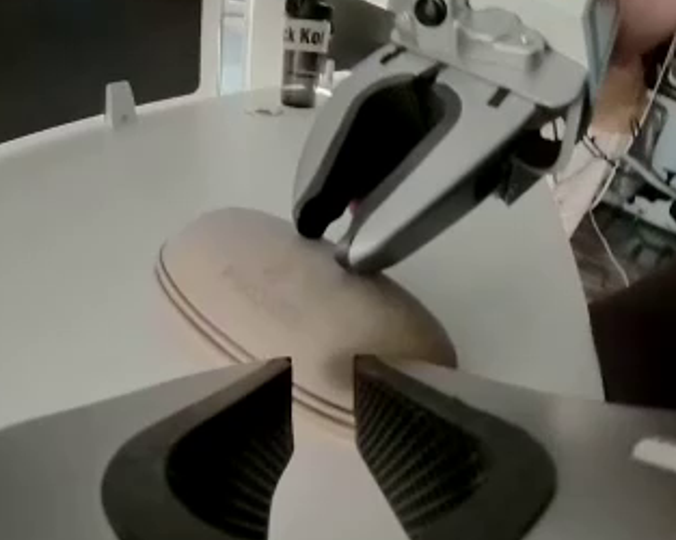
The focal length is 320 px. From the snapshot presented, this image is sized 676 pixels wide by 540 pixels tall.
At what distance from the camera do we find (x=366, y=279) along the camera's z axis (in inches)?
5.33

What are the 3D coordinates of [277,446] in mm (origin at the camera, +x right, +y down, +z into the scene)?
(-19, 59, 104)

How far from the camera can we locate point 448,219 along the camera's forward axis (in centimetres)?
13.0

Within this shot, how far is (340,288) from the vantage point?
0.424ft

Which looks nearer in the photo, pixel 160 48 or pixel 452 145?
pixel 452 145

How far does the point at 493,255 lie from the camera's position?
0.278 m

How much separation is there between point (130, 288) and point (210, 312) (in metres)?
0.097

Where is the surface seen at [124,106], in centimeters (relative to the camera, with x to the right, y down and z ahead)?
(-29.1, -20.9, 35.2)

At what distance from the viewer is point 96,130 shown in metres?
0.337

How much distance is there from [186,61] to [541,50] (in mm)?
499

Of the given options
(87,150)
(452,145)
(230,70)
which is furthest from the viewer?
(230,70)

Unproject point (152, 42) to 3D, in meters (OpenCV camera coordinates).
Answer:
(-0.259, -0.303, 0.337)

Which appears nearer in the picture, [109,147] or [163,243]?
[163,243]

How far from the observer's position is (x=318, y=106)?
1.870 ft

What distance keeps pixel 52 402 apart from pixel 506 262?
1.077 feet

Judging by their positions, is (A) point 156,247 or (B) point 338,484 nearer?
(B) point 338,484

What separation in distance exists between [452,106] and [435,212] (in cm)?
5.0

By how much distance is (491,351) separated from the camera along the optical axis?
0.198 metres

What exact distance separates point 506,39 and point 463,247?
0.195 m

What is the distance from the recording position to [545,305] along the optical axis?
0.780 feet

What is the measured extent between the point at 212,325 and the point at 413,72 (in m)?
0.148

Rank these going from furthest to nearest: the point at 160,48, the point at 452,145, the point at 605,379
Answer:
the point at 160,48, the point at 605,379, the point at 452,145

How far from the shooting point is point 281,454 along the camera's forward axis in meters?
0.107
